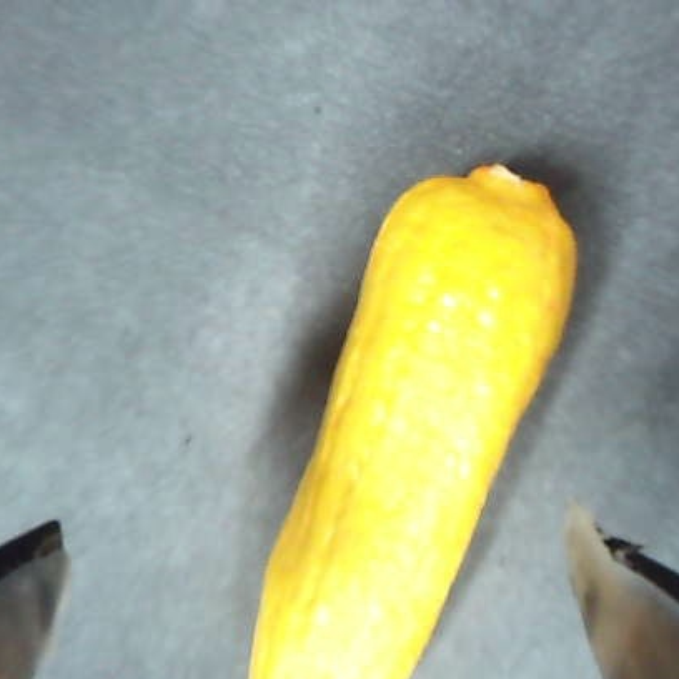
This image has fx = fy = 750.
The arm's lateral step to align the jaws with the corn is 0.017 m right.
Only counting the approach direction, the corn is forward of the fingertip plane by 0.007 m.
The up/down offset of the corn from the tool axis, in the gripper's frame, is 0.015 m up.
